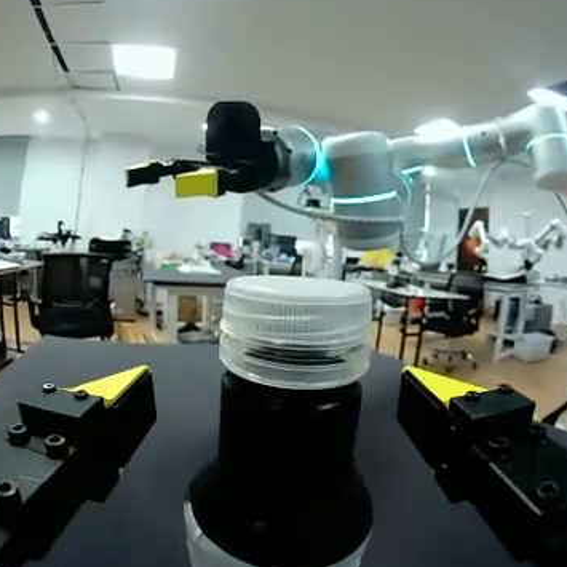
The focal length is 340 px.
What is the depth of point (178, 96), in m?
3.30
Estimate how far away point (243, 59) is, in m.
2.59
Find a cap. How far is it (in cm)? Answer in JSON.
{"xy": [293, 331], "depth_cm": 7.7}
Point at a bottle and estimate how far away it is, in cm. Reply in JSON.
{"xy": [296, 376], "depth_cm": 7.6}
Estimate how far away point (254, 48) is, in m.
2.42
